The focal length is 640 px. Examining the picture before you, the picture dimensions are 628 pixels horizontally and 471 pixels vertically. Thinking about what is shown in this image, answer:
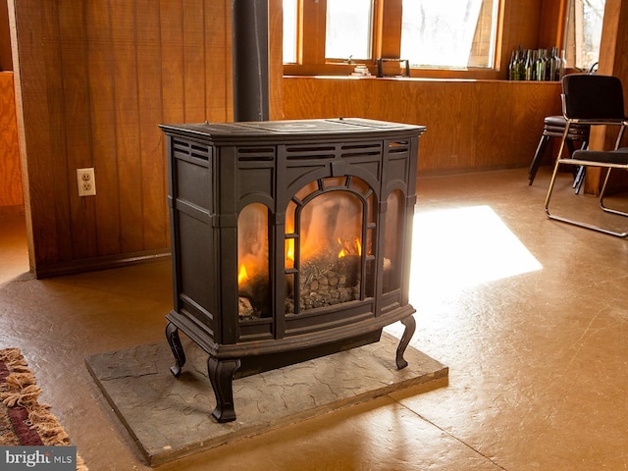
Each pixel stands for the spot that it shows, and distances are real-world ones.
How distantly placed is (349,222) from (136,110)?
143cm

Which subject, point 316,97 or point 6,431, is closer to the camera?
point 6,431

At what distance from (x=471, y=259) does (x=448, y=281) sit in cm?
36

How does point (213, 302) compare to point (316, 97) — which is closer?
point (213, 302)

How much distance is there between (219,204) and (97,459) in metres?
0.63

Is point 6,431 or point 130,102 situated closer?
point 6,431

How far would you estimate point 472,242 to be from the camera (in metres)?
3.31

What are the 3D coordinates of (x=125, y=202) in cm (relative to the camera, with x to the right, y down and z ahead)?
(-82, -14, 279)

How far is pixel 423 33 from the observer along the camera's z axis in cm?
543

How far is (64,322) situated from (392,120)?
3391mm

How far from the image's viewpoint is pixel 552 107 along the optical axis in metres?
5.82

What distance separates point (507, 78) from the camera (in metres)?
6.01

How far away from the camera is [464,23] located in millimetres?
5672

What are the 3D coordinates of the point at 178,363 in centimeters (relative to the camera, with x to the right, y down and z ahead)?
(-38, 36, 180)

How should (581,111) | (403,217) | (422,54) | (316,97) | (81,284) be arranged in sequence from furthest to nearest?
1. (422,54)
2. (316,97)
3. (581,111)
4. (81,284)
5. (403,217)

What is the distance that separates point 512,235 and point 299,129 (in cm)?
219

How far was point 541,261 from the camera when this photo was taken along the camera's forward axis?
2996mm

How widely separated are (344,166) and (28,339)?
1190 mm

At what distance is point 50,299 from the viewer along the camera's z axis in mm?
2395

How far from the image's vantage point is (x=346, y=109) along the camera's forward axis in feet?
15.4

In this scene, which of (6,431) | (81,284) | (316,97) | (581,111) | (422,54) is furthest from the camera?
(422,54)

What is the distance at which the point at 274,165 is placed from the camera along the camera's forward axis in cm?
150

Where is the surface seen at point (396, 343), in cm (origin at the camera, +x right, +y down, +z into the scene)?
(27, 35, 205)
